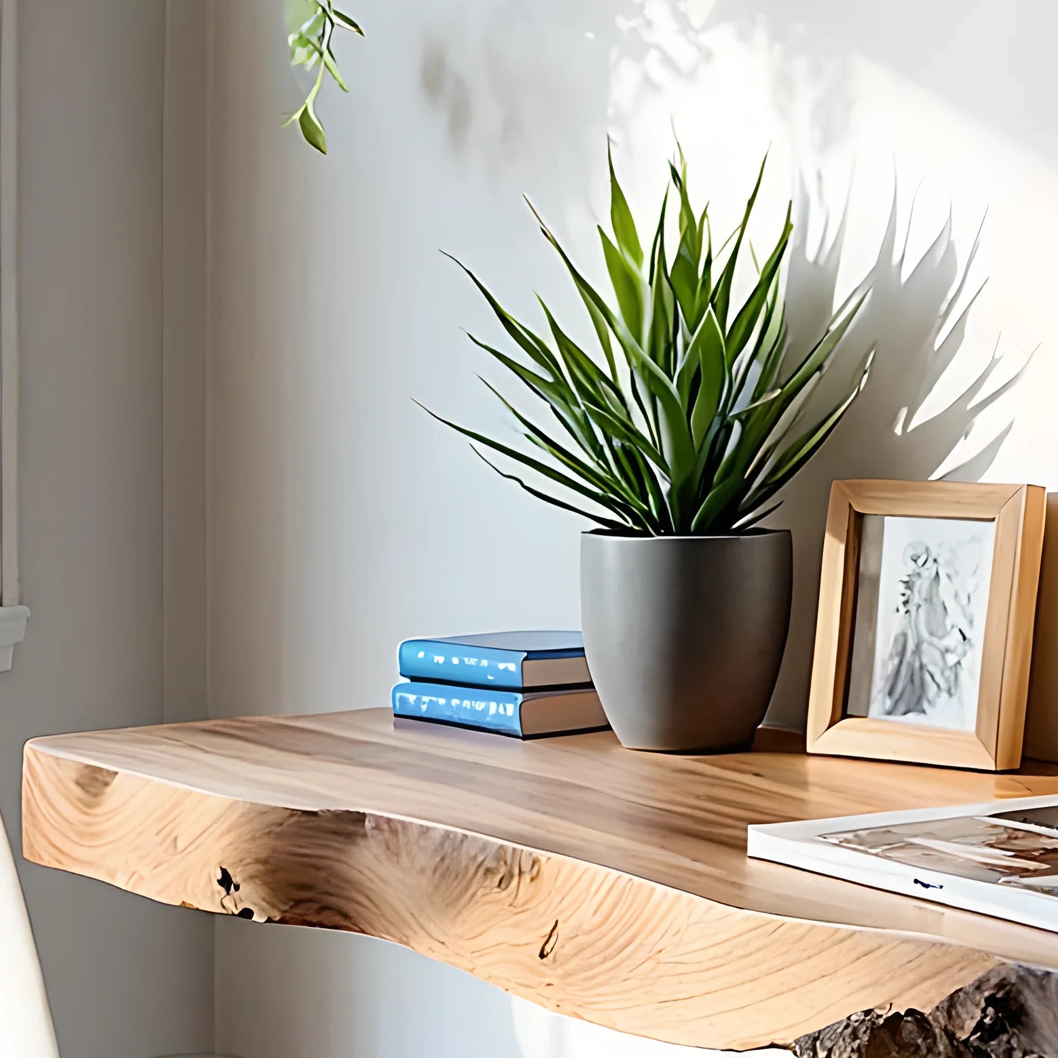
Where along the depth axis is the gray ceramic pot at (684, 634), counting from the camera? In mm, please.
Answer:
About 1535mm
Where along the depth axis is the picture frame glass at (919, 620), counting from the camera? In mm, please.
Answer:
About 1522mm
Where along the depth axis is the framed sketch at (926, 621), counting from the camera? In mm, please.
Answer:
About 1519mm
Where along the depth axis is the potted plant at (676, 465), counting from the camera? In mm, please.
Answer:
About 1562mm
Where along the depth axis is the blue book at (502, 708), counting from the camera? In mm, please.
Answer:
About 1637mm
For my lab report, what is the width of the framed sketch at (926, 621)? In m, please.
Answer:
About 0.152m
